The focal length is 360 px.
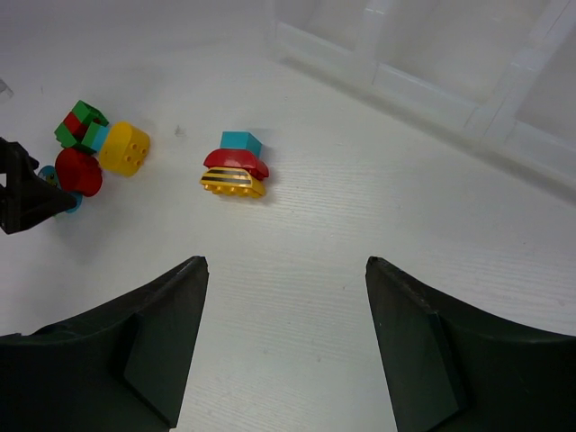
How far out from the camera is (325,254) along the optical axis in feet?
1.112

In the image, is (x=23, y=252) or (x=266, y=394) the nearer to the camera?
(x=266, y=394)

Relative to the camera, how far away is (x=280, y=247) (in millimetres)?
357

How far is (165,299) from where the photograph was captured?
3.96 inches

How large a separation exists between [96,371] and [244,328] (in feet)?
0.979

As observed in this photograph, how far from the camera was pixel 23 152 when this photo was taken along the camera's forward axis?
34.2cm

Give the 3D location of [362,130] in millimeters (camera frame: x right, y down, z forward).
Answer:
(77, -83, 351)

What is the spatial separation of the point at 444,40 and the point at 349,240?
215mm

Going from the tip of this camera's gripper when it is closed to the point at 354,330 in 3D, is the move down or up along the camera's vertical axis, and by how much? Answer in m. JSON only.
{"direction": "down", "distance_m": 0.083}

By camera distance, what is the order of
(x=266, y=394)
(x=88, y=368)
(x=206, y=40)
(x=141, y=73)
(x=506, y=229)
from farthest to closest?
(x=141, y=73) > (x=206, y=40) > (x=266, y=394) > (x=506, y=229) > (x=88, y=368)

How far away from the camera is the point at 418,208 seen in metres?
0.317

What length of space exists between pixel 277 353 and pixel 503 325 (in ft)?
0.939

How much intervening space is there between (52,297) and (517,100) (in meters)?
0.542

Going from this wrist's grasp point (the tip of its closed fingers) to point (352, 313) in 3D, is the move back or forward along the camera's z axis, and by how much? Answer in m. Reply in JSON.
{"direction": "forward", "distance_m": 0.170}

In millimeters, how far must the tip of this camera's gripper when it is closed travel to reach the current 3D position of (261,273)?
214

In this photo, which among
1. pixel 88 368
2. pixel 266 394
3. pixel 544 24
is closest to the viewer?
pixel 88 368

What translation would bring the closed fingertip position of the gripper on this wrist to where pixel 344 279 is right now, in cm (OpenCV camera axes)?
(5.5, 3.9, 17.9)

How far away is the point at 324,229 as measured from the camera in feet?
1.130

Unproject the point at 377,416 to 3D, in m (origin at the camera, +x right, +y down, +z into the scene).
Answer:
(0.078, 0.169, 0.295)

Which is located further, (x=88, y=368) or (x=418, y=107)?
(x=418, y=107)

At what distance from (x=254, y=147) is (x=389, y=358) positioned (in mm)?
288

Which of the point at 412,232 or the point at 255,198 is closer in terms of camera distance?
the point at 412,232

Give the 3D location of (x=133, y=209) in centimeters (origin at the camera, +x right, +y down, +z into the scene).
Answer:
(-18.6, -0.7, 43.5)

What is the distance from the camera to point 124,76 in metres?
0.490

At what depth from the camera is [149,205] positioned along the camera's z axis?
0.427 metres

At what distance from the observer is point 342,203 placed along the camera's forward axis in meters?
0.343

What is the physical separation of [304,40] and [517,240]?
26.3cm
